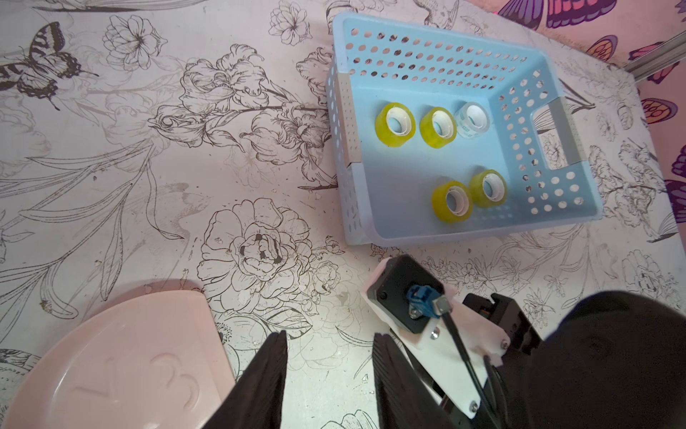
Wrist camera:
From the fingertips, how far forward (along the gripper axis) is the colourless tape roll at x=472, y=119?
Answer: 31.2 cm
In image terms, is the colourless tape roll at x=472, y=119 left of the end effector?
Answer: No
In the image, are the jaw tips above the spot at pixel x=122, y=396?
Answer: Yes
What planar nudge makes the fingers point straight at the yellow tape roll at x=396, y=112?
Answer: Right: 8.2 cm, up: 5.5 cm
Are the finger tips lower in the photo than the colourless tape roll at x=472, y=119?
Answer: Yes
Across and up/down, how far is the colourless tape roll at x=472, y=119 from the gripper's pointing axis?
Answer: Right: 21.0 cm, up: 4.0 cm
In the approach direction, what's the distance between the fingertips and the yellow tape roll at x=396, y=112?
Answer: 25.9 cm
